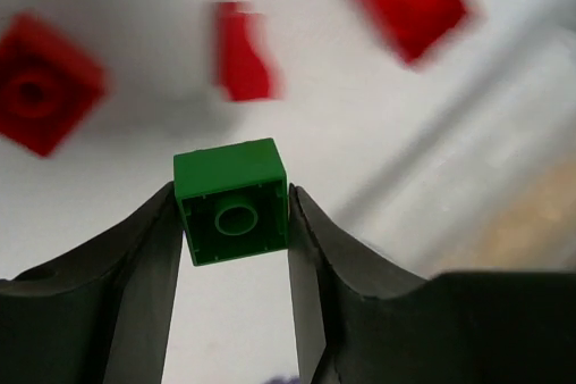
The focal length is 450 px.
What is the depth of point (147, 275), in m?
0.093
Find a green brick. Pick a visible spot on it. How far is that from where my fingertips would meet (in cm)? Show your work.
Where the fingertips would meet: at (236, 194), depth: about 14.9 cm
Green brick: at (229, 172), depth: about 13.4 cm
Forward = object depth - fingertip depth = 13.4 - 14.9 = -1.5 cm
Right of the fingertips: about -0.1 cm
Down from the fingertips: about -0.9 cm
Total distance = sqrt(forward^2 + right^2 + down^2) = sqrt((-1.5)^2 + (-0.1)^2 + (-0.9)^2) = 1.8 cm
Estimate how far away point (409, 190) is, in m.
0.236
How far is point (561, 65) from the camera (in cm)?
21.7
